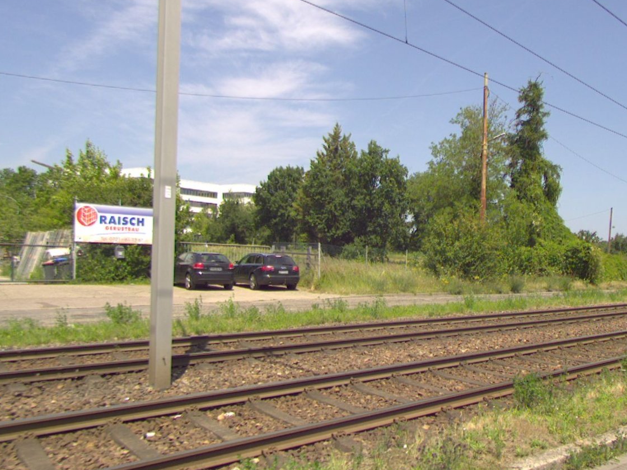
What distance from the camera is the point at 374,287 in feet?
75.2

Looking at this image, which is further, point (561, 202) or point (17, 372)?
point (561, 202)

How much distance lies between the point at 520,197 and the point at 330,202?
2508cm

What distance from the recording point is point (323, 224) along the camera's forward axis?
67769 mm

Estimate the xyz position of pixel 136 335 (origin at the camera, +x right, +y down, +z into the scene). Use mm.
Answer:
(-3012, 1664, 9773)

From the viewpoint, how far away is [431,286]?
83.8 ft

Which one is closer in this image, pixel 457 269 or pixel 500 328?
pixel 500 328

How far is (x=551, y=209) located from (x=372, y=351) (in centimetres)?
4290

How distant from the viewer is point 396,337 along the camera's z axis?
10.1 metres

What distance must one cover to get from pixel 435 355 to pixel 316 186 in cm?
6004

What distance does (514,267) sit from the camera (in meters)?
30.3

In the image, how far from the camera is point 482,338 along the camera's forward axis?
10516mm

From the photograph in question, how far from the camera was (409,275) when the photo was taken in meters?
24.5

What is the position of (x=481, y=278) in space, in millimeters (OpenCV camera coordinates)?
(8542, 2123, 27488)

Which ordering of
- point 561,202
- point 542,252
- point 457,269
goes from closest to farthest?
point 457,269 → point 542,252 → point 561,202

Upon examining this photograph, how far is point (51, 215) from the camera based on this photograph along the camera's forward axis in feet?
120

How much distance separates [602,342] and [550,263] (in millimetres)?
24065

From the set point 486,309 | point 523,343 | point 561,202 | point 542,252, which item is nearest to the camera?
point 523,343

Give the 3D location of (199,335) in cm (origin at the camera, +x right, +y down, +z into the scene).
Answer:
(-190, 163, 950)

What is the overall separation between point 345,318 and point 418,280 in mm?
13708

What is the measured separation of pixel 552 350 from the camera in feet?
31.3

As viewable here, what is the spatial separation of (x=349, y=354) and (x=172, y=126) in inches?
165

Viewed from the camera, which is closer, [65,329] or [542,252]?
[65,329]
